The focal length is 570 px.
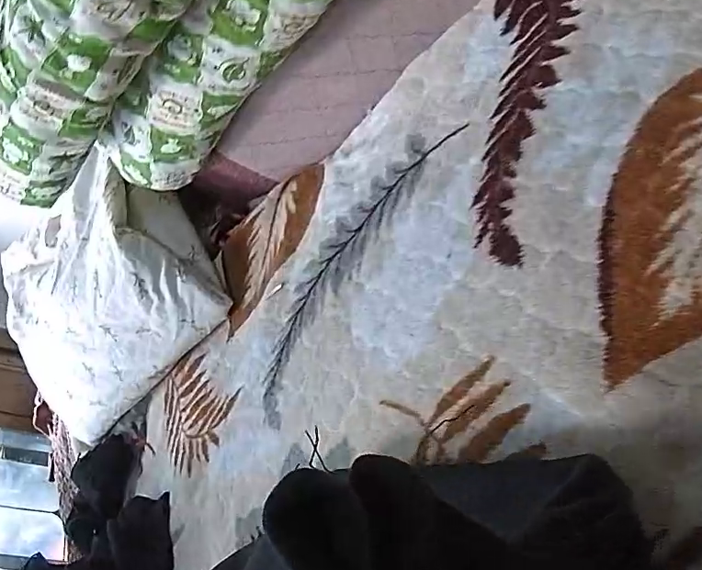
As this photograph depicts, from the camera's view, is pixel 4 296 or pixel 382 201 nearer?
pixel 382 201

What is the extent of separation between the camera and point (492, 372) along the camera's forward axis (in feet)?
0.871

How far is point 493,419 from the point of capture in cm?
25.5

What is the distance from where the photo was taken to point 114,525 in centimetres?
53.9

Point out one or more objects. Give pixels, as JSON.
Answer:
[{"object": "pants", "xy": [493, 545]}]

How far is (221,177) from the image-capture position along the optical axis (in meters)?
0.546

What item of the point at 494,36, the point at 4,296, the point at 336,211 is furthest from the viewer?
the point at 4,296

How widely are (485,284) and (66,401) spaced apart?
0.601 meters

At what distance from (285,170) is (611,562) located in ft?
1.473

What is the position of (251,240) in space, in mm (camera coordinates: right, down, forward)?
(-94, -44, 535)

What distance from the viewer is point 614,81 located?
10.30 inches

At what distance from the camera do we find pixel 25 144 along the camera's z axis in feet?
1.153

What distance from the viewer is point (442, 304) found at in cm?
31.0

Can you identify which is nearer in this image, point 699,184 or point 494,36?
point 699,184

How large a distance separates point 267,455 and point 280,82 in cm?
30.3

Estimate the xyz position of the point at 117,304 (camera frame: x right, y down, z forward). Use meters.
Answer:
(-0.237, 0.010, 0.543)

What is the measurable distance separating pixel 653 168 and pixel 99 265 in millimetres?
500

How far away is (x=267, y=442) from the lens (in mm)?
416
